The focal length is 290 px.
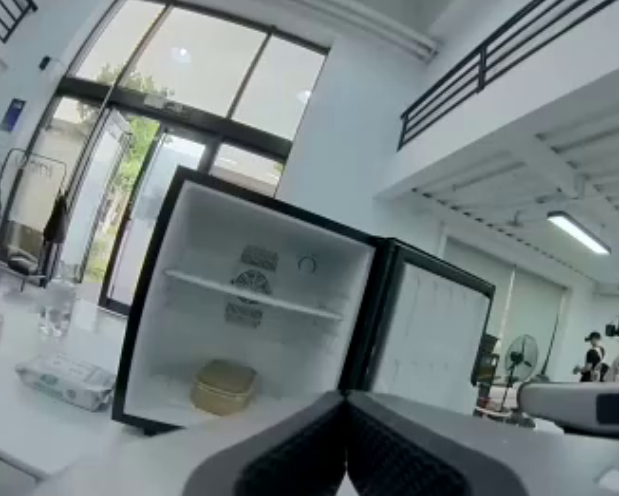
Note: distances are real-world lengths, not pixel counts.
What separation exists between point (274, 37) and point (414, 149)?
2.726 metres

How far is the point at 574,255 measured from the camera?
334.9cm

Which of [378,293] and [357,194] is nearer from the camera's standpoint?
[378,293]

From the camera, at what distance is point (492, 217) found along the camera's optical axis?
3.231 metres

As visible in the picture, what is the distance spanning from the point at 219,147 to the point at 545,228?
4330 millimetres

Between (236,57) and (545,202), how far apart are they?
4213 mm

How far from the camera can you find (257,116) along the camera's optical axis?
3526 mm

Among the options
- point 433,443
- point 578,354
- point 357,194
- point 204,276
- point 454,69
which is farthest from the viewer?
point 578,354

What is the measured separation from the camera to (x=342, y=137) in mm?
3348

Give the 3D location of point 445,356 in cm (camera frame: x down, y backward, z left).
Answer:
(25.5, -59.7, -31.4)

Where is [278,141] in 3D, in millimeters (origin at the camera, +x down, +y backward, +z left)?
(-1344, -3522, 409)

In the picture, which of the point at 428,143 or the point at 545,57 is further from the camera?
the point at 428,143

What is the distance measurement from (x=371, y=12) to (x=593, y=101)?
320.3 centimetres

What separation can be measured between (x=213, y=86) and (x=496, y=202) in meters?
3.802

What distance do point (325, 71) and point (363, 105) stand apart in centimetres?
67.7

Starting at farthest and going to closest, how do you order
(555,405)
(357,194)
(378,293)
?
(357,194) → (378,293) → (555,405)

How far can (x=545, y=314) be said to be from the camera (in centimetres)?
394.5

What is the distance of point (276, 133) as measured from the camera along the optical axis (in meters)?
3.533

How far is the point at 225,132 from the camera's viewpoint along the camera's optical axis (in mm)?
3436

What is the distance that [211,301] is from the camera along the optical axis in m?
0.664

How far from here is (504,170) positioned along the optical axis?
86.77 inches

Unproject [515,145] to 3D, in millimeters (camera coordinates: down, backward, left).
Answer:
(-743, -1660, -1433)

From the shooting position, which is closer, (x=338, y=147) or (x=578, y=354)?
(x=338, y=147)
